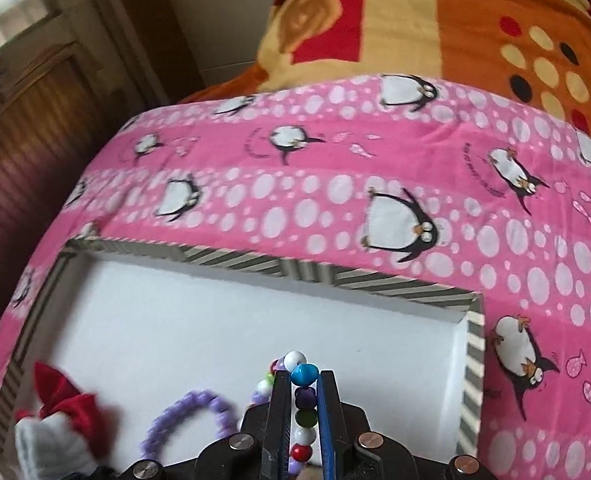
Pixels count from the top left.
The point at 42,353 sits 197 mm from the camera.
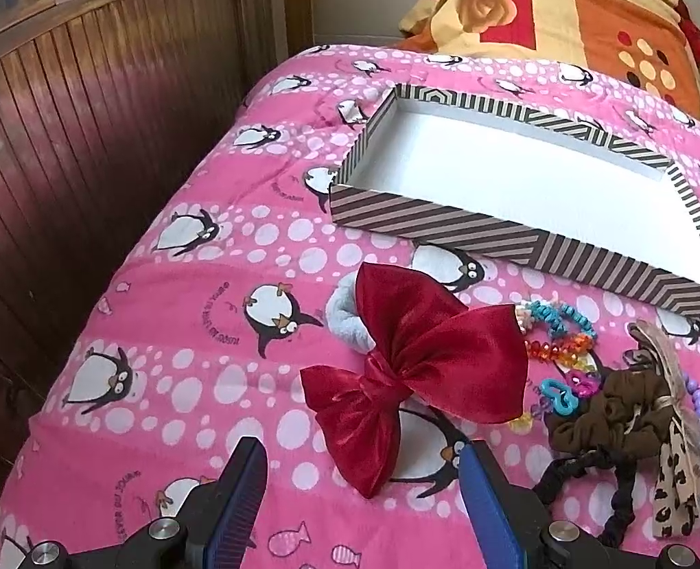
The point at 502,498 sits 83 mm from the camera.
